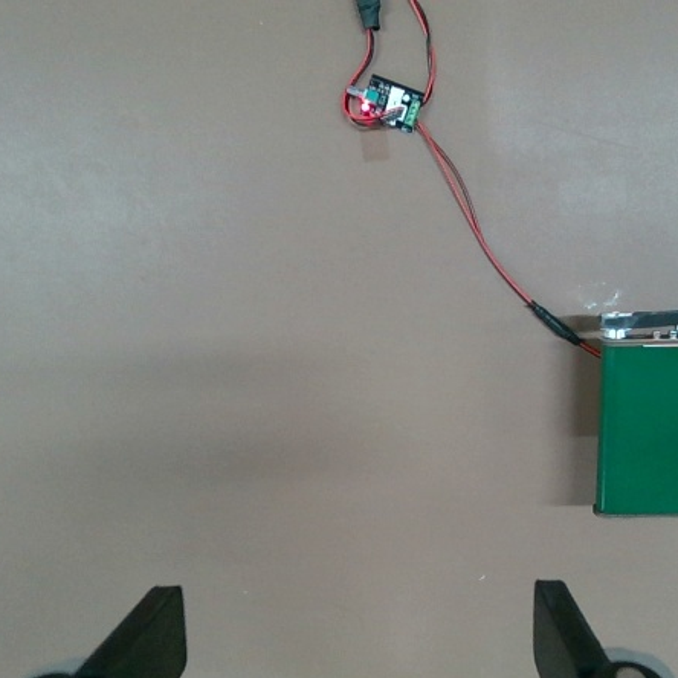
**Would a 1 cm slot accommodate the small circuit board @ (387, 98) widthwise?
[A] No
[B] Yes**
A

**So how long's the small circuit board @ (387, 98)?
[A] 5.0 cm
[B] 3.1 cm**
A

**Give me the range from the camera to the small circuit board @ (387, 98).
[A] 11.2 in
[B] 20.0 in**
B

